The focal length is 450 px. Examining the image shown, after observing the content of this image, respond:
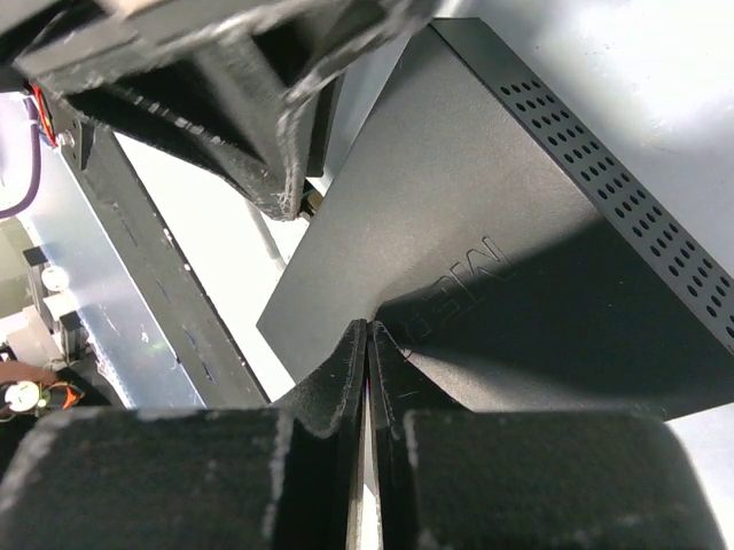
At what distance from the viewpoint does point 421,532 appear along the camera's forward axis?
0.095ft

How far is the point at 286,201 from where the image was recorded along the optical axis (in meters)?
0.153

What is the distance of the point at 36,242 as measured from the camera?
73.3 cm

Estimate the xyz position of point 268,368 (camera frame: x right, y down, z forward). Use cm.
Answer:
(-6.6, 5.8, 28.7)

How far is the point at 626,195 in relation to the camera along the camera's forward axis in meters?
0.098

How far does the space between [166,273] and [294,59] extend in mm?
294

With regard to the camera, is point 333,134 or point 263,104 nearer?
point 263,104

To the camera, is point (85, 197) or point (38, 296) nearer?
point (85, 197)

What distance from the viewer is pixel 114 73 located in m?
0.091

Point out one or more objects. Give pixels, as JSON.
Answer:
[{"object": "grey cable", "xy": [268, 244]}]

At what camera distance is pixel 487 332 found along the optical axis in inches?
4.64

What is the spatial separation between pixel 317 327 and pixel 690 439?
0.408 ft

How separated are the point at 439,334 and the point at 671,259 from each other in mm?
61

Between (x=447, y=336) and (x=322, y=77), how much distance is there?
7.7cm

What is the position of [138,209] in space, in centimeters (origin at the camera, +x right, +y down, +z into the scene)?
(-17.6, -5.2, 33.5)

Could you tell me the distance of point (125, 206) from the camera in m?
0.351

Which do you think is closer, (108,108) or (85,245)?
(108,108)

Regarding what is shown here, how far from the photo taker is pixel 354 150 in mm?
130
